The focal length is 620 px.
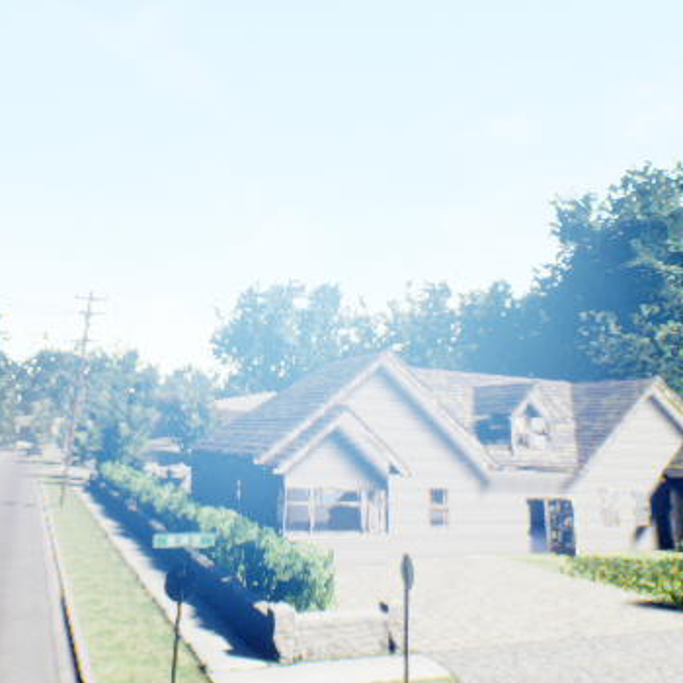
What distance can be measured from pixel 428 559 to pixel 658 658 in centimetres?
1136

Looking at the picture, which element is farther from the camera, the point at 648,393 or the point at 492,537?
the point at 648,393

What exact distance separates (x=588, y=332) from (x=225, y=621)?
2477 inches

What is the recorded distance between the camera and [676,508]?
32.1 metres

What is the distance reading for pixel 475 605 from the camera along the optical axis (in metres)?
18.6

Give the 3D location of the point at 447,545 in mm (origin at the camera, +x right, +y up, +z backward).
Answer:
(4030, -7774, -26602)

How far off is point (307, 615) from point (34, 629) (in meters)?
6.00

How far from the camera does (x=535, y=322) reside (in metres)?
76.0

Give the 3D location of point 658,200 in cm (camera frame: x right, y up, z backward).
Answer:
(3392, 1570, -6874)

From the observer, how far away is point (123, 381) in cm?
7685

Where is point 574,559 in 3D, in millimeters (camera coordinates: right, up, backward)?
(9027, -8285, -27126)

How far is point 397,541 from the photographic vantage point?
25612 mm

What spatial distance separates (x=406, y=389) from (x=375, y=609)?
13359 millimetres

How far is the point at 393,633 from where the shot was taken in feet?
45.7

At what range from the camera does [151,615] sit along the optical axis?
15.2 meters

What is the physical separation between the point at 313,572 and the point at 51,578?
926cm

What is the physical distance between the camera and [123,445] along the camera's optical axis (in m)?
48.8

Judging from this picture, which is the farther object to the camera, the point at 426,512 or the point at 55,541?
the point at 426,512

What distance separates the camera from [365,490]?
78.7 feet

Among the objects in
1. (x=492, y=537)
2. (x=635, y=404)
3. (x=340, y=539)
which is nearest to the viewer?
(x=340, y=539)

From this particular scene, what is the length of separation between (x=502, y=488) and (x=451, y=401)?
15.8 feet

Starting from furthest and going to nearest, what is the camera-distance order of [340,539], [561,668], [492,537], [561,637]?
[492,537], [340,539], [561,637], [561,668]

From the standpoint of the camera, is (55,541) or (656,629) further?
(55,541)
